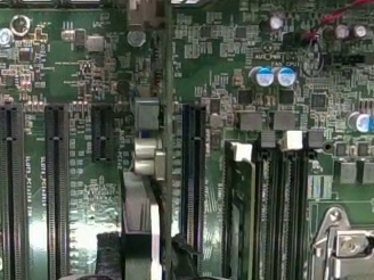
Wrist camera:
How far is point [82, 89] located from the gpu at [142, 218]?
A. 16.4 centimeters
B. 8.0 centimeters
B

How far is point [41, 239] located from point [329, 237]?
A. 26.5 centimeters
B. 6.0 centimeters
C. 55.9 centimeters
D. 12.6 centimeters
D

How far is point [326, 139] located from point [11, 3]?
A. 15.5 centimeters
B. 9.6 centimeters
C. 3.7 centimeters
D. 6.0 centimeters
A

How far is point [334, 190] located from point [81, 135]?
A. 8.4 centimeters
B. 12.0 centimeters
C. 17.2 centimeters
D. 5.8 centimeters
B

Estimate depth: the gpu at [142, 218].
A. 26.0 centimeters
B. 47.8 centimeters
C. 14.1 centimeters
C

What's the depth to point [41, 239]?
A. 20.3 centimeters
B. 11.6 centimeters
A

